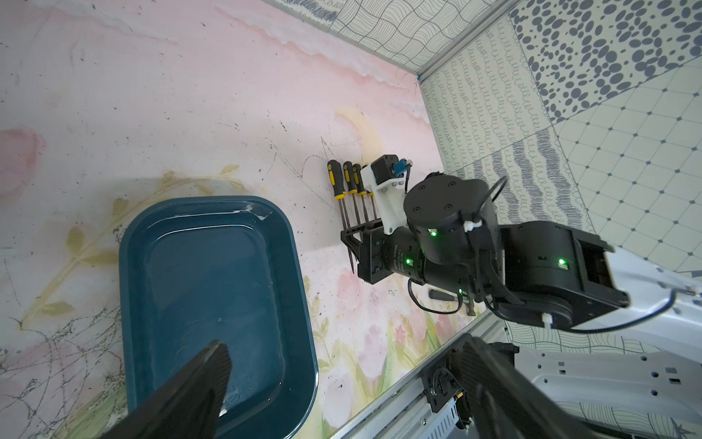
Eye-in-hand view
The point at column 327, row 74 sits 54 cm from the camera.
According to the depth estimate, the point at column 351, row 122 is 55 cm from the camera.
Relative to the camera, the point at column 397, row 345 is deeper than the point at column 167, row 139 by 14 cm.
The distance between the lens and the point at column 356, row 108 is 58 cm.
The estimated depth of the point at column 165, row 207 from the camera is 24 cm.
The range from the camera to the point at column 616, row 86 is 53 cm.
